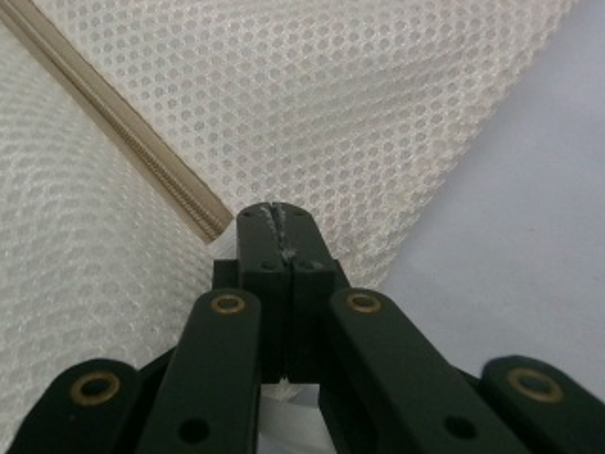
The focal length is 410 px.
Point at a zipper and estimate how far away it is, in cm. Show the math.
Location: (103, 104)
Edges: (98, 121), (123, 98)
Apparent span = sqrt((123 - 98)**2 + (121 - 98)**2) = 34 px
True span ~ 1.1 cm
Depth = focal length * true span / apparent span = 410 * 1.1 / 34 = 13.3 cm
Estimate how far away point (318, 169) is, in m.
0.108
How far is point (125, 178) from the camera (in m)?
0.115
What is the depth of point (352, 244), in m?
0.098
